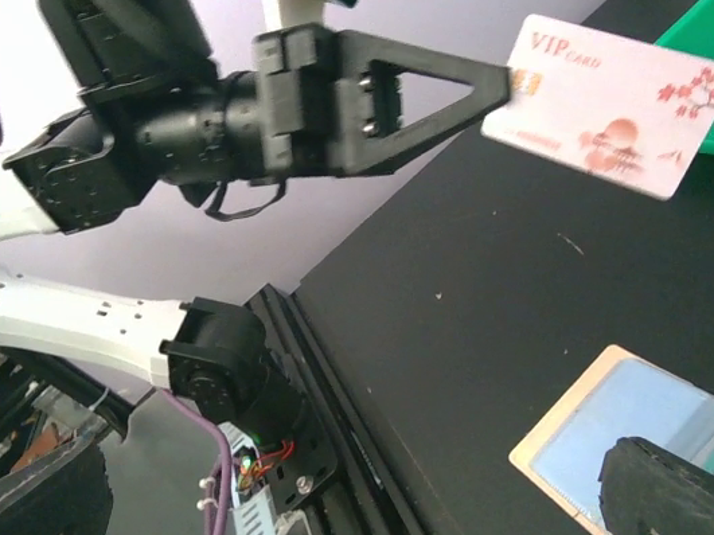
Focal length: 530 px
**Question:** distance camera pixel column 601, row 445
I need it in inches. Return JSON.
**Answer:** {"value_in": 12.3}

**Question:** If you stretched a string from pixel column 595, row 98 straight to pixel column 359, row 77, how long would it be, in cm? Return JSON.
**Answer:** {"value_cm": 10.2}

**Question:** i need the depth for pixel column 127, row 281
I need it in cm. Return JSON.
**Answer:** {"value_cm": 73.0}

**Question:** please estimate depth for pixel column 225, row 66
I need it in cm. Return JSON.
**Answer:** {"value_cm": 67.8}

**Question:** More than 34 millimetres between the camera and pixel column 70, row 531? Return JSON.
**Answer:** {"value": true}

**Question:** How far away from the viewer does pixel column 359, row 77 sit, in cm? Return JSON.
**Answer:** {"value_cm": 24.5}

